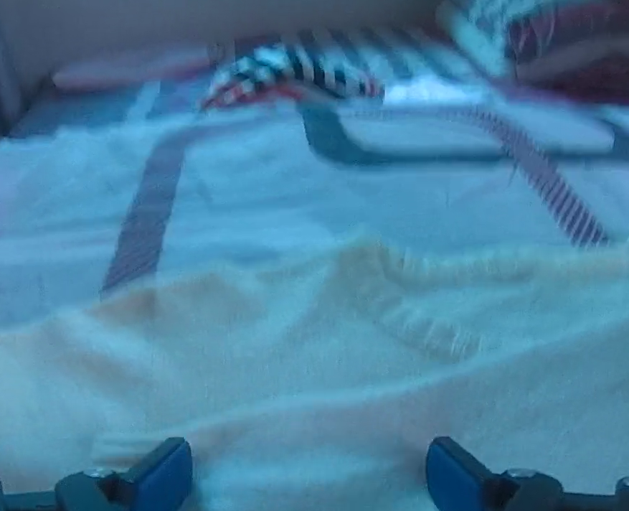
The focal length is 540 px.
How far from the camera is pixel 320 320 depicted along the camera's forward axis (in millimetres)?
205

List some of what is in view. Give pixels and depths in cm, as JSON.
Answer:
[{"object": "patterned bedsheet", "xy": [38, 210], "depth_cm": 30.0}, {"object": "cream knitted garment", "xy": [325, 354], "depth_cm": 19.1}]

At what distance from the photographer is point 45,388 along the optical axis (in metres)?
0.182

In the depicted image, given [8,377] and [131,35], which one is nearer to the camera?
[8,377]

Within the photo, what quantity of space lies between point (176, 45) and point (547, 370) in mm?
1713

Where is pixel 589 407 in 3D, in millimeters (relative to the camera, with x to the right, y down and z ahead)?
(97, 50, 164)

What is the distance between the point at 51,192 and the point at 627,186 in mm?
367

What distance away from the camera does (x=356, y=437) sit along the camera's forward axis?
0.161 metres

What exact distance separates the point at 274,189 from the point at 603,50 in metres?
1.218

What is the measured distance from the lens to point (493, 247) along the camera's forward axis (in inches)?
9.80

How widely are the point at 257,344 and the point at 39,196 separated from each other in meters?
0.212

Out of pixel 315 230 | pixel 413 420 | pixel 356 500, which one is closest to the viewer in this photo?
pixel 356 500

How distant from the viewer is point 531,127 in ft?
1.183

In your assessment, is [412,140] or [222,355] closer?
[222,355]

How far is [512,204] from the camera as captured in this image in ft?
0.918

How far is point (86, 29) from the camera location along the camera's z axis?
162.2 centimetres

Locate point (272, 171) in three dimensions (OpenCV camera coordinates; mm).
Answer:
(-25, -51, 317)

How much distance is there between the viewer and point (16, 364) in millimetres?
192
